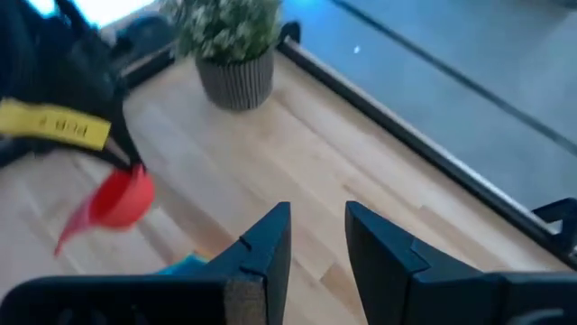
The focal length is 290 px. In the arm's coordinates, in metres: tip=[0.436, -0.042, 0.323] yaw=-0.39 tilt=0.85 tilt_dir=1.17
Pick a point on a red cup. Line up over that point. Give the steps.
Red cup: pixel (111, 210)
Where the gripper would land: (298, 289)
Error right in the image ≈ -0.159 m
Error up in the image ≈ 0.042 m
Image right, in the arm's axes = (cos(yaw), sin(yaw)) = (cos(-0.39), sin(-0.39)) = (0.925, -0.380)
Image up, in the arm's axes = (-sin(yaw), cos(yaw)) = (0.380, 0.925)
Move = error right × image right + error up × image up = -0.159 × (0.925, -0.380) + 0.042 × (0.380, 0.925) = (-0.131, 0.099) m
New position = tip + move = (0.436, -0.042) + (-0.131, 0.099) = (0.305, 0.057) m
Length of the move = √((-0.131)² + 0.099²) = 0.164 m
Lined up to begin with (within 0.02 m)? 0.164 ≥ 0.02, so no
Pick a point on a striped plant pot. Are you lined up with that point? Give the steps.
Striped plant pot: pixel (237, 82)
Where the gripper would land: (298, 289)
Error right in the image ≈ -0.098 m
Error up in the image ≈ 0.294 m
Image right, in the arm's axes = (cos(yaw), sin(yaw)) = (cos(-0.39), sin(-0.39)) = (0.925, -0.380)
Image up, in the arm's axes = (-sin(yaw), cos(yaw)) = (0.380, 0.925)
Move = error right × image right + error up × image up = -0.098 × (0.925, -0.380) + 0.294 × (0.380, 0.925) = (0.021, 0.309) m
New position = tip + move = (0.436, -0.042) + (0.021, 0.309) = (0.457, 0.267) m
Length of the move = √(0.021² + 0.309²) = 0.310 m
Lined up (within 0.02 m)? 0.310 ≥ 0.02, so no
